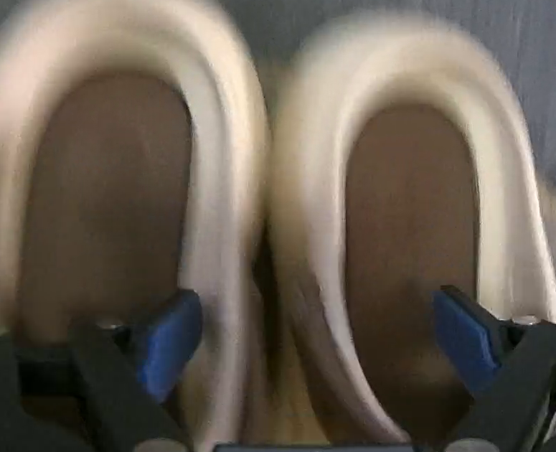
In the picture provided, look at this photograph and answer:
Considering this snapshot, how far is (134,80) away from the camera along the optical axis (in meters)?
0.15

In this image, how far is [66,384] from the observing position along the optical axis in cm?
8.7

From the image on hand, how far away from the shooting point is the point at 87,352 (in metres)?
0.09

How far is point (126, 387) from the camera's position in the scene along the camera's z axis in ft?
0.26

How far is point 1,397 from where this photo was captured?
72 mm

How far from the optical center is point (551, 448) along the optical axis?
0.184ft
